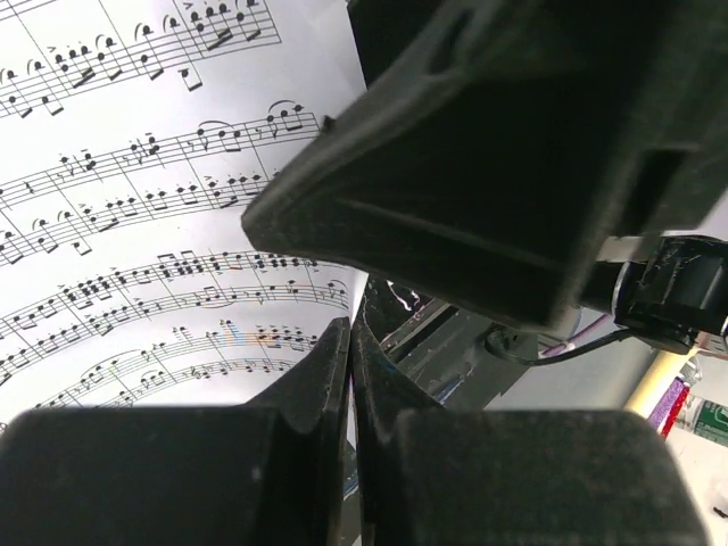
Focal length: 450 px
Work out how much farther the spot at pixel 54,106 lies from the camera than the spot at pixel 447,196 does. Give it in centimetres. Roughly 7.6 cm farther from the camera.
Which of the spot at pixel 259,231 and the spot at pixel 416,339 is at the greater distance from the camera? The spot at pixel 416,339 is further away.
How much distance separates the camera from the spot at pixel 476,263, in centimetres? About 10.2 cm from the camera.
